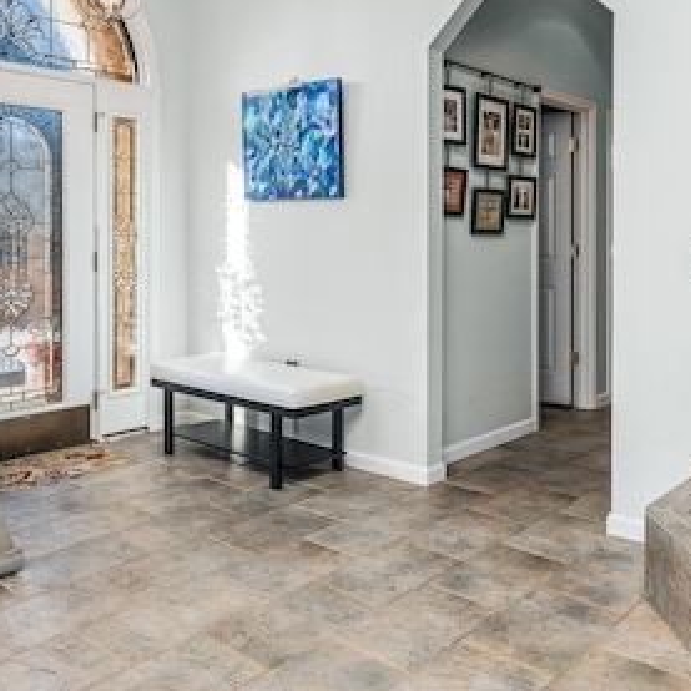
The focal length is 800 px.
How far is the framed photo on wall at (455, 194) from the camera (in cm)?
429.3
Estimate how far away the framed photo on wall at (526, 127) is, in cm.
485.9
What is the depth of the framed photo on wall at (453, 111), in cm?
423.0
